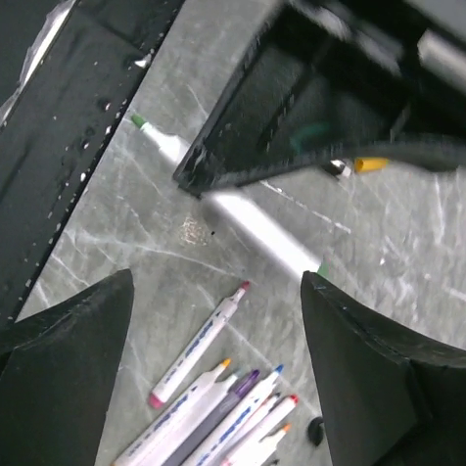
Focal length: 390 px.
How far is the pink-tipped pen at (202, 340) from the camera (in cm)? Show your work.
Physical size ≈ 11.3 cm
Edge pixels: (151, 406), (247, 283)
Size in pixels = √((247 - 151)² + (406 - 283)²) = 156 px
Distance from the camera = focal length · physical size / size in pixels = 390 · 11.3 / 156 = 28.2 cm
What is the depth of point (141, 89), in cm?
28.5
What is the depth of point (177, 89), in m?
0.295
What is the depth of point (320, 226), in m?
0.331
